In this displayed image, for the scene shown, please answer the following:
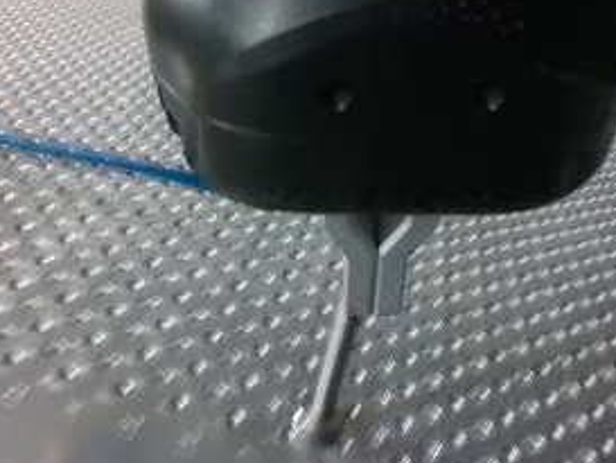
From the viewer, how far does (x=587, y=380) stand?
11.90 inches

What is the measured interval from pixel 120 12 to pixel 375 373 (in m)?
0.501

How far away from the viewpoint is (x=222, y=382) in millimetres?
252

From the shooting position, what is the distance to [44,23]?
0.574 meters

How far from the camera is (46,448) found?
212 mm

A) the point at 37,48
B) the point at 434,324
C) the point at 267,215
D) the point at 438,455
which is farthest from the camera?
the point at 37,48

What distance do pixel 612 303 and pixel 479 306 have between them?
8.4 cm

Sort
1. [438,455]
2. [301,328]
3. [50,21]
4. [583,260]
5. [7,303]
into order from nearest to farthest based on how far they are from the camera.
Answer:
[438,455], [7,303], [301,328], [583,260], [50,21]

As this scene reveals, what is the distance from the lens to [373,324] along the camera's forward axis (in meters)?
0.304

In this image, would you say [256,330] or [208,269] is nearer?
[256,330]

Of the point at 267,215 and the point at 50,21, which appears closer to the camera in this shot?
the point at 267,215

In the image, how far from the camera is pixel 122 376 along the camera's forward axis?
24.5 centimetres

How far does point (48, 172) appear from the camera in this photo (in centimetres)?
36.4

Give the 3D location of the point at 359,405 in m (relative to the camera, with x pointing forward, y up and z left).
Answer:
(0.257, -0.066, -0.020)

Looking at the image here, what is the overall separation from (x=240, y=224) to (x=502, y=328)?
14.1cm

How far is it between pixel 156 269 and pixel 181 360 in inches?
2.41

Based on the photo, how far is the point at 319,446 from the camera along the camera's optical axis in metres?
0.235

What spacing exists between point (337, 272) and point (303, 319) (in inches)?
1.80

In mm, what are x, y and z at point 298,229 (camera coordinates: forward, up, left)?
(365, 1, 5)

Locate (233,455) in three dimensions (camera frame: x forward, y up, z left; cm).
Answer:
(22.3, -7.3, 2.4)

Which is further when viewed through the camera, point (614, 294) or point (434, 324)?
point (614, 294)

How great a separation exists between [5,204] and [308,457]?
7.73 inches

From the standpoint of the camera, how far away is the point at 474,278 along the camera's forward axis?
0.359 m
